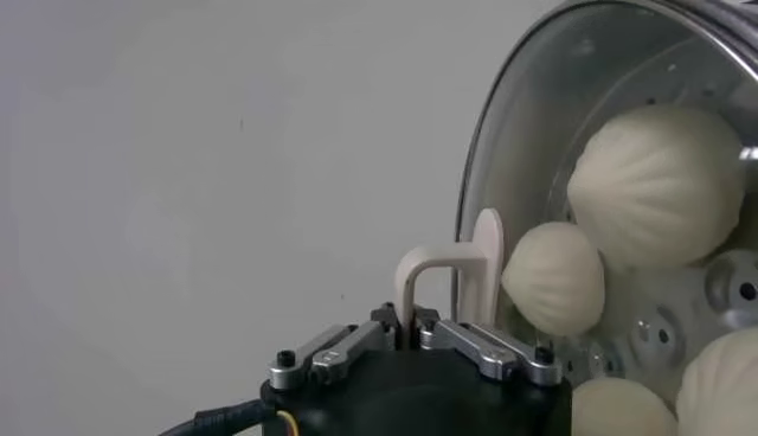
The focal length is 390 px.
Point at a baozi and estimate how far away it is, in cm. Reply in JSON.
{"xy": [553, 284], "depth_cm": 24.4}
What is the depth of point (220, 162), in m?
0.485
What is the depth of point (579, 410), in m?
0.205
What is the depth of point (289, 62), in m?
0.468
